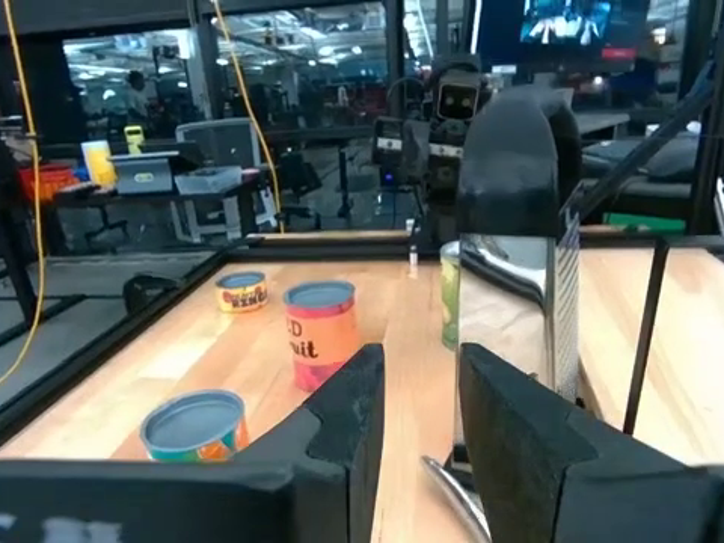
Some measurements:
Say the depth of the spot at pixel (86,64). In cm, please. 350.7 centimeters
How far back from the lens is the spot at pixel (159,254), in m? 3.954 meters
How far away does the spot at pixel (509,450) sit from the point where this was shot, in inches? 2.9 inches
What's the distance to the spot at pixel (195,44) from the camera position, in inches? 133.8 inches
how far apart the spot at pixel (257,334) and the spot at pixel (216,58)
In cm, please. 338.4 centimeters
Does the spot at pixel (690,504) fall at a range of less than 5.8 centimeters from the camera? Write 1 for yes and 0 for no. 1
